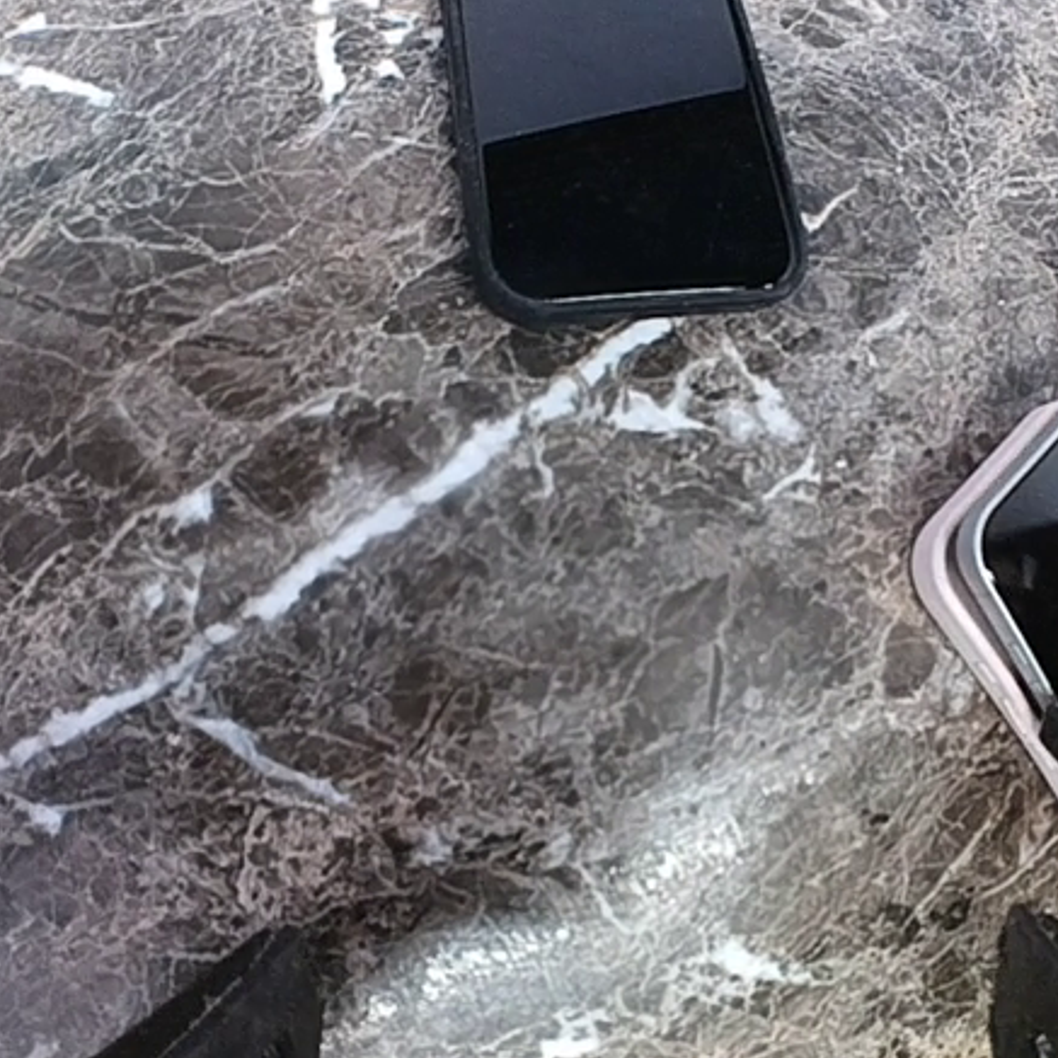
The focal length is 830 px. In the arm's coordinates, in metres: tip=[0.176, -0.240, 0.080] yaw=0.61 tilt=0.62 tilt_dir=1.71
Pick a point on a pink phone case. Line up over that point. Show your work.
Pink phone case: at (935, 575)
Going straight down, the gripper lands at: (547, 852)
Gap right in the image ≈ 0.088 m
Gap up in the image ≈ 0.056 m
Image right, in the arm's axes = (cos(yaw), sin(yaw)) = (cos(0.61), sin(0.61)) = (0.820, 0.573)
Image up, in the arm's axes = (-sin(yaw), cos(yaw)) = (-0.573, 0.820)
Move = gap right × image right + gap up × image up = 0.088 × (0.820, 0.573) + 0.056 × (-0.573, 0.820) = (0.040, 0.096) m
Goal = tip + move = (0.176, -0.240) + (0.040, 0.096) = (0.216, -0.144) m
Length of the move = √(0.040² + 0.096²) = 0.104 m
Lined up before the move (within 0.02 m)? 0.104 ≥ 0.02, so no
